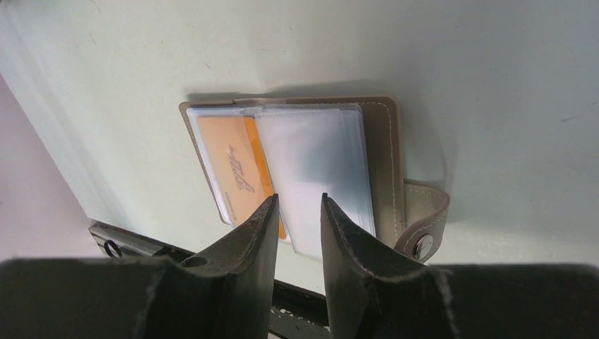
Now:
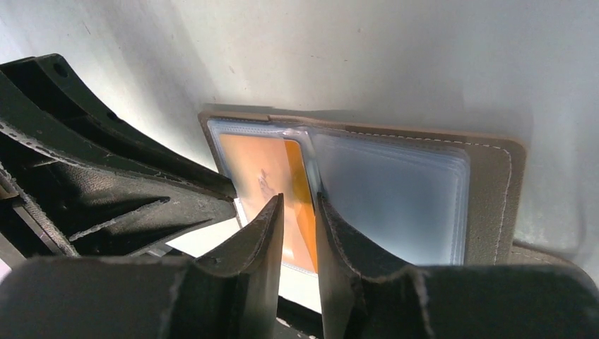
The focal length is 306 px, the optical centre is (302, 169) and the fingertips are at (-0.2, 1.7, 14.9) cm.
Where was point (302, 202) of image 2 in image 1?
[260, 169]
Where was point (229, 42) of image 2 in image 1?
[205, 43]
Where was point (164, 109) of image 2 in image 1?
[156, 103]
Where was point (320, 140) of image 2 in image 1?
[269, 114]
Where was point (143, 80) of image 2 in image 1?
[138, 81]
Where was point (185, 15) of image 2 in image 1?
[171, 24]
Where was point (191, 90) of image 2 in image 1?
[177, 85]
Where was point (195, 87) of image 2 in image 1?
[180, 83]
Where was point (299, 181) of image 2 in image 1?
[256, 150]
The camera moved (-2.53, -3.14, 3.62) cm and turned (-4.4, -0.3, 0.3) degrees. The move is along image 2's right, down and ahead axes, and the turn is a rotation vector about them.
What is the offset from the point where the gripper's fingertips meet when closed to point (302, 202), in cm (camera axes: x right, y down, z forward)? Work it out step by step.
Same point in image 1: (260, 169)
Lens distortion: small
Without the rotation = (260, 169) rotated by (4.4, 0.3, -0.3) degrees = (261, 146)
Shift in y = 146 − 202 = -56 px
Pixels from centre = 146 − 169 = -23 px
Depth = (focal length × move down − pixels from centre × move ahead) ÷ shift = (306 × (-3.14) − (-23) × 3.62) ÷ (-56) = (-960.84 − (-83.26)) ÷ (-56) = -877.58 ÷ (-56) = 15.7 cm
Right of the camera = (x − centre x) × depth ÷ focal length = (302 − 302) × 15.7 ÷ 306 = 0.0 cm
Down from the camera = (y − centre y) × depth ÷ focal length = (202 − 169) × 15.7 ÷ 306 = 1.7 cm
Offset = (right, down, depth) − fingertips = (0.0, 1.7, 15.7) − (-0.2, 1.7, 14.9) = (0.2, 0.0, 0.8) cm
Would closing now pinch that exact spot? yes
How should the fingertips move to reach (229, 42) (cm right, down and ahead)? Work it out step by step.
Same point in image 1: (205, 43)
Lens distortion: small
Without the rotation = (205, 43) rotated by (4.4, 0.3, -0.3) degrees = (203, 15)
Shift in y = 15 − 42 = -27 px
Pixels from centre = 15 − 169 = -154 px
Depth = (focal length × move down − pixels from centre × move ahead) ÷ shift = (306 × (-3.14) − (-154) × 3.62) ÷ (-27) = (-960.84 − (-557.48)) ÷ (-27) = -403.36 ÷ (-27) = 14.9 cm
Right of the camera = (x − centre x) × depth ÷ focal length = (229 − 302) × 14.9 ÷ 306 = -3.6 cm
Down from the camera = (y − centre y) × depth ÷ focal length = (42 − 169) × 14.9 ÷ 306 = -6.2 cm
Offset = (right, down, depth) − fingertips = (-3.6, -6.2, 14.9) − (-0.2, 1.7, 14.9) = (-3.4, -7.9, 0.0) cm
Would closing now pinch that exact spot? no
